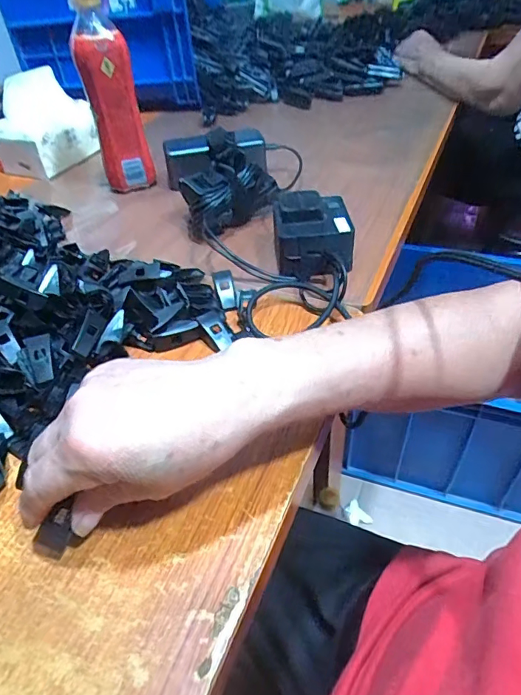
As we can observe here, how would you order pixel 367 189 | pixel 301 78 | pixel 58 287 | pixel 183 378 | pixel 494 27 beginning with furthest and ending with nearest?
pixel 494 27
pixel 301 78
pixel 367 189
pixel 58 287
pixel 183 378

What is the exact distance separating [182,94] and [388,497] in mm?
865

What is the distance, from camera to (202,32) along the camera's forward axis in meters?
0.959

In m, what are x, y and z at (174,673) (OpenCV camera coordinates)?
(-0.042, 0.158, 0.228)

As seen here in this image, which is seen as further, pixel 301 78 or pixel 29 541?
pixel 301 78

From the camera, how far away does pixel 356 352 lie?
0.270 meters

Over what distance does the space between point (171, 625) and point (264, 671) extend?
8.00 inches

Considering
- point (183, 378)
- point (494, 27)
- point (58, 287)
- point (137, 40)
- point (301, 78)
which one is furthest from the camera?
point (494, 27)

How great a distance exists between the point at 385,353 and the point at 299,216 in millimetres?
209

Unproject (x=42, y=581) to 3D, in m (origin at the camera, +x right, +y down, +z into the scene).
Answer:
(-0.122, 0.131, 0.264)

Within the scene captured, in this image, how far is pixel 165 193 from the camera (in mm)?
615

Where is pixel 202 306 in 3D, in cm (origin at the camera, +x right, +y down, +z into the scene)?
(-5.1, -3.7, 41.5)

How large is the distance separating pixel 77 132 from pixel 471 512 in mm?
945

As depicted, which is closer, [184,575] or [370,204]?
[184,575]

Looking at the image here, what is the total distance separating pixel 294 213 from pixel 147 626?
1.124ft

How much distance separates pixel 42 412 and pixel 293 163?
0.463 meters

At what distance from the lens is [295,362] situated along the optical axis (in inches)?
10.09

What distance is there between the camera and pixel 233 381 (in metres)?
0.243

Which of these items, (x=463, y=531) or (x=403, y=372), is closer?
(x=403, y=372)

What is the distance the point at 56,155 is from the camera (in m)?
0.677

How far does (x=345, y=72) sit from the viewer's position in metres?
0.908

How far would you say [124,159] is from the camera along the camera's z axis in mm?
594

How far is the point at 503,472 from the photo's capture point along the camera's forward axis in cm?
86.5
